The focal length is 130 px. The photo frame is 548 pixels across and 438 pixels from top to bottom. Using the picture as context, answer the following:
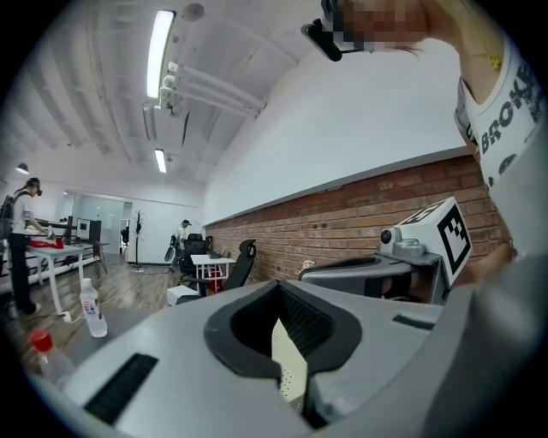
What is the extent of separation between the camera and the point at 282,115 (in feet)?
3.614

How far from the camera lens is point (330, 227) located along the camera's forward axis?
791mm

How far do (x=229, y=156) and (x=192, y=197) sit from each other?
2864 millimetres

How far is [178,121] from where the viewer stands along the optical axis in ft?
4.702

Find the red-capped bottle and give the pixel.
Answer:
[48, 354]

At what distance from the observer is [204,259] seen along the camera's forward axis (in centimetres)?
180.6

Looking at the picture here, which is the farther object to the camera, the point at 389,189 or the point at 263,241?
the point at 263,241

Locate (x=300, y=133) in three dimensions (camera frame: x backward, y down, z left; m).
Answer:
(-0.880, -0.641, -0.200)

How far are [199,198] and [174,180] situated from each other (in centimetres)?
115.6

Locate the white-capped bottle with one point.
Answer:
(92, 310)

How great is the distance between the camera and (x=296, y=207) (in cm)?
103.6

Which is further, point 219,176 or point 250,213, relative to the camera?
point 219,176

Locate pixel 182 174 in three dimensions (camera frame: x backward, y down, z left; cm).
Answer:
(-389.6, -150.7, 324.8)

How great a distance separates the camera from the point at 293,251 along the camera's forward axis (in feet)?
3.332

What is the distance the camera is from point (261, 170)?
1.270 meters

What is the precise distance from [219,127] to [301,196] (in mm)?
2375

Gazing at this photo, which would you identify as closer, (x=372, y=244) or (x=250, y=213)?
(x=372, y=244)

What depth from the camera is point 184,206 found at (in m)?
4.058

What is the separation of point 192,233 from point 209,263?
1626mm
